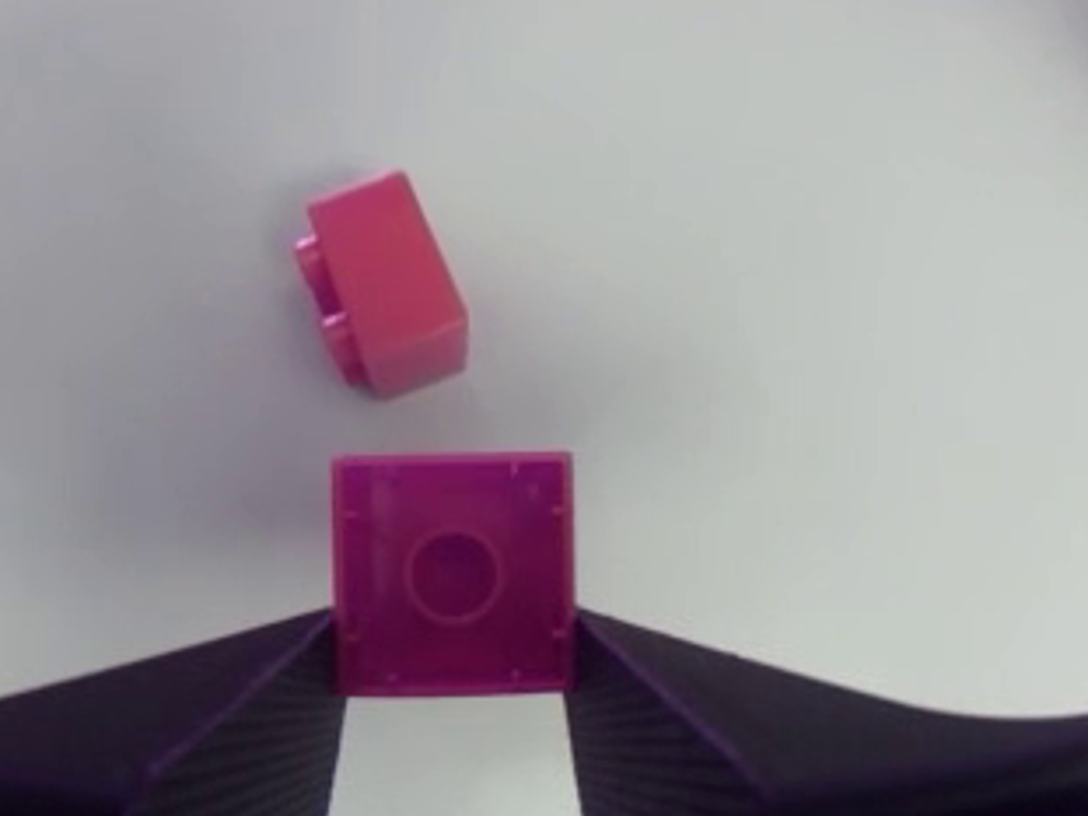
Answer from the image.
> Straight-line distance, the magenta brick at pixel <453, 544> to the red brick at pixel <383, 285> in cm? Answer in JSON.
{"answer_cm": 5.2}
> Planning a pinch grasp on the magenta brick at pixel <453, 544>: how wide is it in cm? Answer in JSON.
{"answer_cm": 3.1}
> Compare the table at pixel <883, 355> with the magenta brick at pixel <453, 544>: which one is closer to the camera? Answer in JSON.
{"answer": "magenta brick"}
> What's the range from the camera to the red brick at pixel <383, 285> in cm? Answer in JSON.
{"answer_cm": 13.4}
